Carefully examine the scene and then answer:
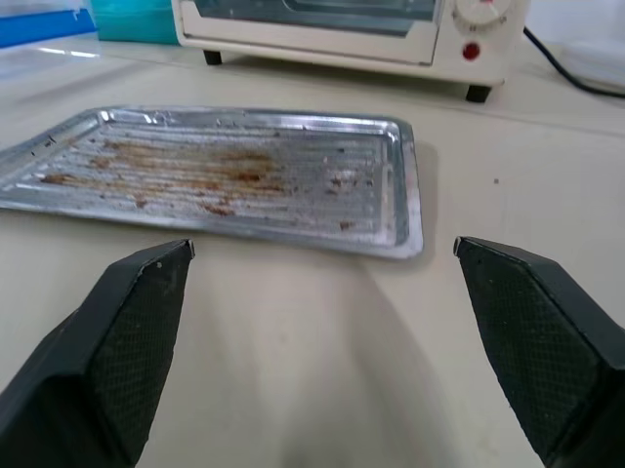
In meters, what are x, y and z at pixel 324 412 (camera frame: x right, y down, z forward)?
(0.006, 0.053, 0.111)

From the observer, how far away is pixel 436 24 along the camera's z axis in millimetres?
304

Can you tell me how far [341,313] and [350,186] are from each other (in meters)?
0.093

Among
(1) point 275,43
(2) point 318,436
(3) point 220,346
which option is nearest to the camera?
(2) point 318,436

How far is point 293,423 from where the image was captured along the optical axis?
10.9 cm

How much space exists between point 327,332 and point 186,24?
40.0cm

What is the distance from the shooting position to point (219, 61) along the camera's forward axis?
444mm

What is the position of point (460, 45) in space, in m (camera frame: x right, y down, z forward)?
(0.125, -0.151, 0.305)

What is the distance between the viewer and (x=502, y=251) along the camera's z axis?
0.269ft

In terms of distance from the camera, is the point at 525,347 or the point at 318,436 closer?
the point at 525,347

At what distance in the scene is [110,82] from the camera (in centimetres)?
39.7

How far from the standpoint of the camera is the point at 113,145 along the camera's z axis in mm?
258

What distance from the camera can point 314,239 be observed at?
0.168 metres

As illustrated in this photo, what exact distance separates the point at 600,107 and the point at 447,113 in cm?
14.4

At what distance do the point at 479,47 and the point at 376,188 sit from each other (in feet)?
0.597

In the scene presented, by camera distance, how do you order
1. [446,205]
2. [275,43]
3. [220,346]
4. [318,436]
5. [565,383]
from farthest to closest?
[275,43] → [446,205] → [220,346] → [318,436] → [565,383]

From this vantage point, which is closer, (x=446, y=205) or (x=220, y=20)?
(x=446, y=205)

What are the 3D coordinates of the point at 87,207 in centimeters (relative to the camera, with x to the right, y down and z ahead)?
(-11.3, -1.3, 19.8)

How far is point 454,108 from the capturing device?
33.7 cm

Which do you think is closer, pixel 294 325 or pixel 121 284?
pixel 121 284

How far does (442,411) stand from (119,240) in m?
0.154

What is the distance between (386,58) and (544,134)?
0.464 ft

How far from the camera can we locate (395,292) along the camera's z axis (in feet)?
0.493
